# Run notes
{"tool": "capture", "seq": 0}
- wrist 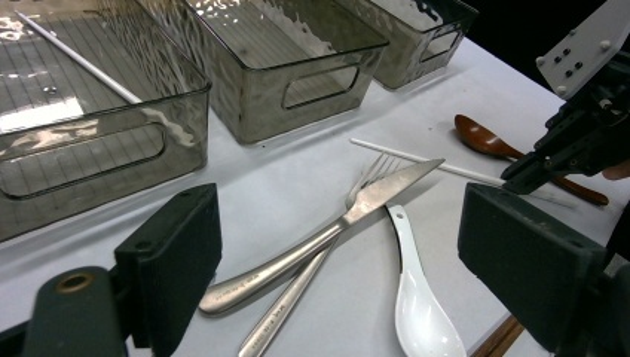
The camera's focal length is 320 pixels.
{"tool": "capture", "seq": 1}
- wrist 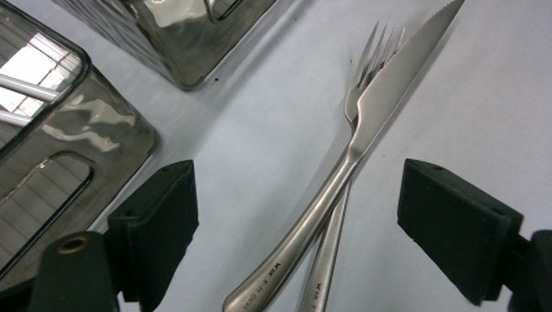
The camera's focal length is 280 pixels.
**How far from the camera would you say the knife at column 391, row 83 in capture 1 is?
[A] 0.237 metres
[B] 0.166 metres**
B

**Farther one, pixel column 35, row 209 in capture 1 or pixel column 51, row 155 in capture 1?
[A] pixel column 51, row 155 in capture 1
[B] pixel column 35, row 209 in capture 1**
B

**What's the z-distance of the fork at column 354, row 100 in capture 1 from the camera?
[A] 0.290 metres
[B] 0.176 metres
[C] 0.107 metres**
B

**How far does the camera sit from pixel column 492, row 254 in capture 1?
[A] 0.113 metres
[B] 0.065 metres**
B

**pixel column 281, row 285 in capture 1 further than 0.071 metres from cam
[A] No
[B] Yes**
B

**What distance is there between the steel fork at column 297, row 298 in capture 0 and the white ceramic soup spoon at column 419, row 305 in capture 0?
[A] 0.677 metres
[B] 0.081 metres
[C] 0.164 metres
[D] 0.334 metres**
B

